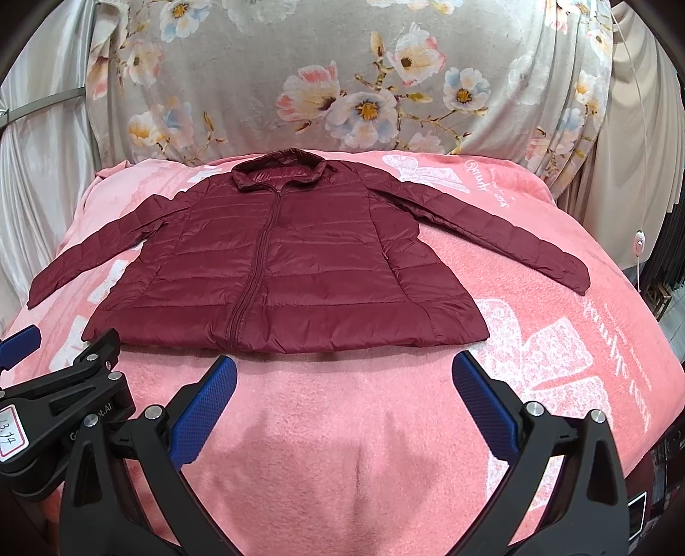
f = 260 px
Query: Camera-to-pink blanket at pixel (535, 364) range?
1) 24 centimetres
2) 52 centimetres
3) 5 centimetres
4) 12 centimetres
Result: 1
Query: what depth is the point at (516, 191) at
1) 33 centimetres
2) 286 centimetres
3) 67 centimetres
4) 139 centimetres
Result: 3
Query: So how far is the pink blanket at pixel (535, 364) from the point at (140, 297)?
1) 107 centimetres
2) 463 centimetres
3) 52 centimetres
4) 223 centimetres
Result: 3
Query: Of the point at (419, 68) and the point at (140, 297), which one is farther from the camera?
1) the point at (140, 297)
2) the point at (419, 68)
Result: 2
